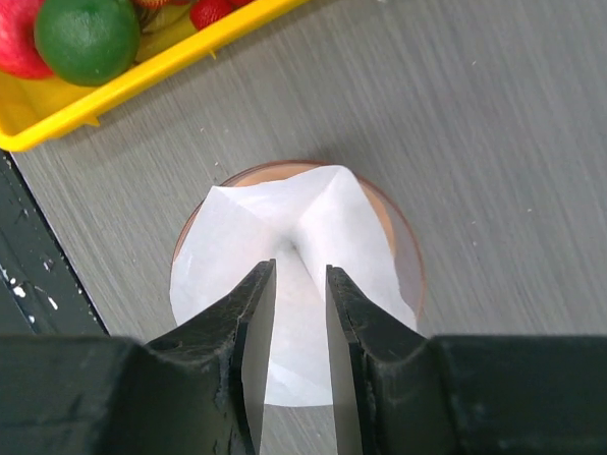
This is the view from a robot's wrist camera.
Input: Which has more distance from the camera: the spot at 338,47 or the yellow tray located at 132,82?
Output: spot at 338,47
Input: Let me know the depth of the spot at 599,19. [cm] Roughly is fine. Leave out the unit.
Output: 37
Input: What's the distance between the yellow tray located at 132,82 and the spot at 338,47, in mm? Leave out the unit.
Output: 185
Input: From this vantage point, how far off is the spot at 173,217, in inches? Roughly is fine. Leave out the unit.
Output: 15
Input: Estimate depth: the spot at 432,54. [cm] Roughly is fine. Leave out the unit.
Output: 37
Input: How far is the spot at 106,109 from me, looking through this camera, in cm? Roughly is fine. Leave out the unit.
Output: 36
